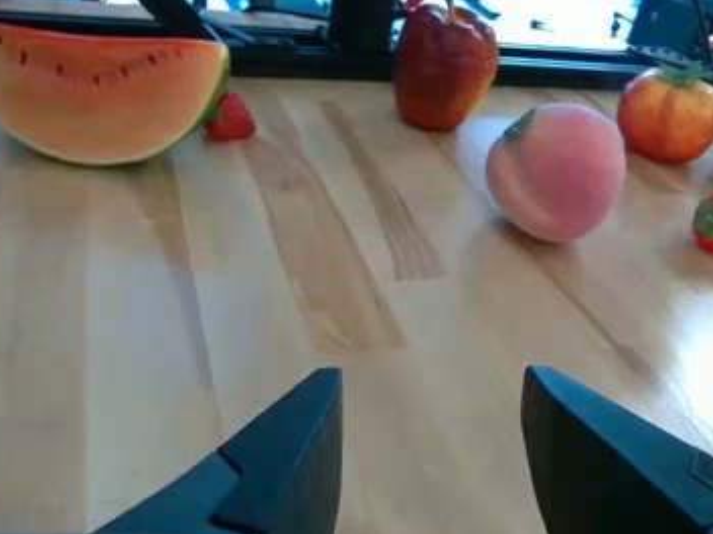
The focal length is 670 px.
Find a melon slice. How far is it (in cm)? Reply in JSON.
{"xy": [92, 90], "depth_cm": 35.4}
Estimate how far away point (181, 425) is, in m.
0.242
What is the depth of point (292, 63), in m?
0.538
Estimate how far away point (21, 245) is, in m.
0.312
